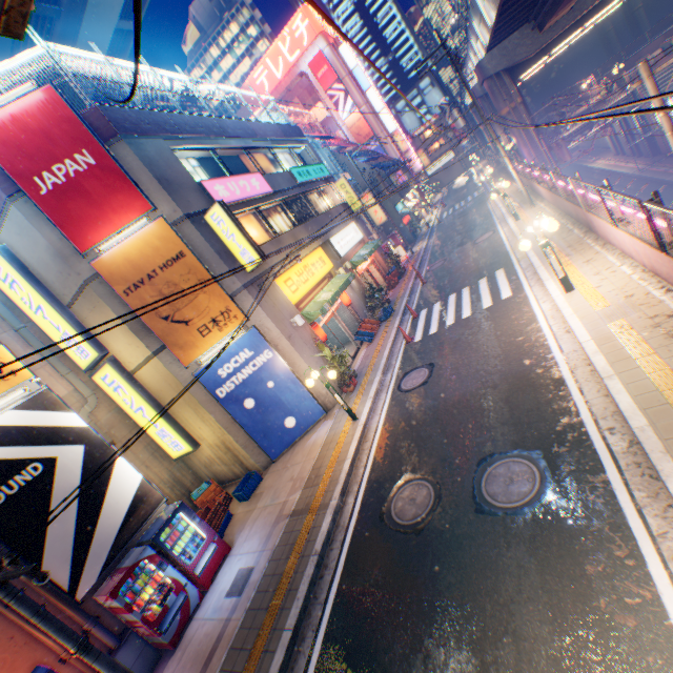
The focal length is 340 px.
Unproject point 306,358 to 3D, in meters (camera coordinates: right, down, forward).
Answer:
(-1.17, 0.84, 13.14)

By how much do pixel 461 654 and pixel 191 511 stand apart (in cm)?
741

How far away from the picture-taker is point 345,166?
34594 mm

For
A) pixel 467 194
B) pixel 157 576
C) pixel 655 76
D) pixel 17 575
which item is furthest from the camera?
pixel 467 194

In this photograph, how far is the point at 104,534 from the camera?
323 inches

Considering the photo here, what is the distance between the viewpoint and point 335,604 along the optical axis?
20.7ft

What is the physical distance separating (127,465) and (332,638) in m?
6.80

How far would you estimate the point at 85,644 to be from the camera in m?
5.59

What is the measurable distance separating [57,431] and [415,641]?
29.7 ft

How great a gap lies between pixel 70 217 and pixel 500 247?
17.8 meters

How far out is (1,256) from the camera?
1084 centimetres

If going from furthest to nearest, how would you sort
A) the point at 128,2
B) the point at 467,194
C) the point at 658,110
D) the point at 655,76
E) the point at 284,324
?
the point at 467,194 → the point at 655,76 → the point at 128,2 → the point at 284,324 → the point at 658,110

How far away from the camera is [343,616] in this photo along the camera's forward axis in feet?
19.8

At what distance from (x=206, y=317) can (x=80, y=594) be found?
771 centimetres

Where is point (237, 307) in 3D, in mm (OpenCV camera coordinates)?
(-3518, -1024, 11914)

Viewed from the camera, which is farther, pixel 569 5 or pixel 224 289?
pixel 569 5

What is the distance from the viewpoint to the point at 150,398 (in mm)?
12344

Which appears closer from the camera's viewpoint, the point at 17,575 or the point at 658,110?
the point at 658,110

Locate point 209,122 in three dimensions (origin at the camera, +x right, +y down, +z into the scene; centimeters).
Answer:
(-572, -966, 1519)

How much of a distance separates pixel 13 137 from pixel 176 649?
47.1 ft

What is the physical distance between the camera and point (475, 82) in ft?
129

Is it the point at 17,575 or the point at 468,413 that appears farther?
the point at 468,413

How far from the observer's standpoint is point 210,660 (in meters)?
6.82
